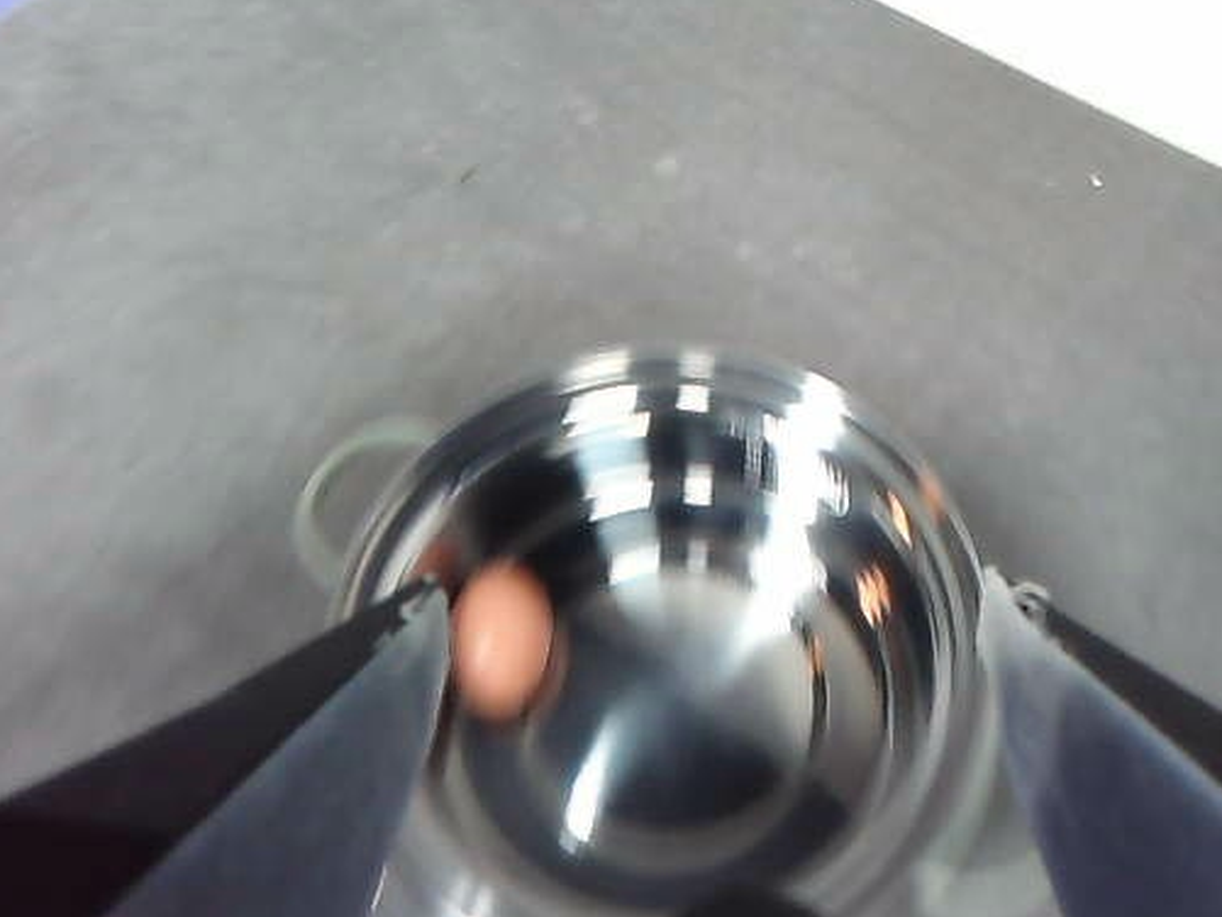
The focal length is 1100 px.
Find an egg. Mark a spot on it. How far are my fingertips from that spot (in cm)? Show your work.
Where the fingertips would meet: at (733, 606), depth ≈ 13.4 cm
Egg: at (501, 618), depth ≈ 41.8 cm
Ahead = object depth − fingertip depth = 41.8 − 13.4 = 28.4 cm
Right of the fingertips ≈ -8.8 cm
Down from the fingertips ≈ 5.9 cm
Distance = √(ahead² + right² + down²) = √(28.4² + (-8.8)² + 5.9²) = 30.3 cm
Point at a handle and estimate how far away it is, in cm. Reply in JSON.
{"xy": [320, 557], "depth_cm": 53.7}
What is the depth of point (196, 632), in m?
0.519
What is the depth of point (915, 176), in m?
0.658
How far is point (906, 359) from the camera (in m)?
0.596
